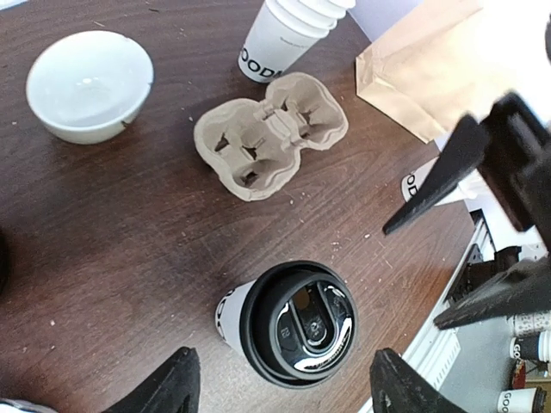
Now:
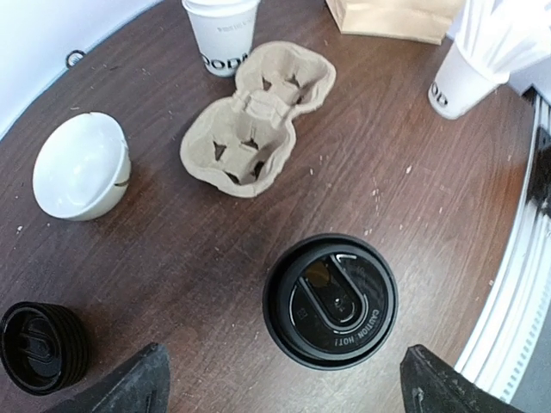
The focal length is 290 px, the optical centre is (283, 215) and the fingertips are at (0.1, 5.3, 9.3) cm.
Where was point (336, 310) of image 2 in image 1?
[311, 332]
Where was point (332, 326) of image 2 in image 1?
[308, 345]
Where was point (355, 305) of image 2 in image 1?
[327, 332]
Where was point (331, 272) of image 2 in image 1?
[312, 298]
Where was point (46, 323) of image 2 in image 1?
out of view
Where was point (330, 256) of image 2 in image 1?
[316, 283]
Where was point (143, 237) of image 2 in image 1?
[113, 187]
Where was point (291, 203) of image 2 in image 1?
[265, 222]
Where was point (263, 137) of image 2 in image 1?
[266, 151]
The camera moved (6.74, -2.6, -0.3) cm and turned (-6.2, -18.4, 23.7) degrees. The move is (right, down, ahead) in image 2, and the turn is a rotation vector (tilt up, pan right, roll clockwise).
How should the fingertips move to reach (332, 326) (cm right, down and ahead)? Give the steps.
In image 1: (308, 345)
Lens distortion: small
Without the rotation = (308, 345) rotated by (6.2, 18.4, -23.7) degrees = (452, 280)
Shift in x = 452 − 332 = 120 px
Pixels from centre = 452 − 283 = 169 px
Depth = (focal length × move right − pixels from centre × move ahead) ÷ shift = (290 × 6.74 − 169 × (-0.3)) ÷ 120 = (1954.6 − (-50.7)) ÷ 120 = 2005.3 ÷ 120 = 16.7 cm
Right of the camera ≈ 3.0 cm
Down from the camera ≈ 6.8 cm
From the fingertips = (right, down, depth) − fingertips = (3.0, 6.8, 16.7) − (0.1, 5.3, 9.3) = (2.9, 1.5, 7.4) cm
Would the fingertips close on that exact spot? no
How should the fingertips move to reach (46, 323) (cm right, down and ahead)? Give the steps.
In image 1: out of view, so can't triangulate
Depth by eye ≈ 19.6 cm
Right of the camera ≈ -22.3 cm
Down from the camera ≈ 10.1 cm
From the fingertips = (right, down, depth) − fingertips = (-22.3, 10.1, 19.6) − (0.1, 5.3, 9.3) = (-22.4, 4.8, 10.3) cm
Would the fingertips close on that exact spot? no
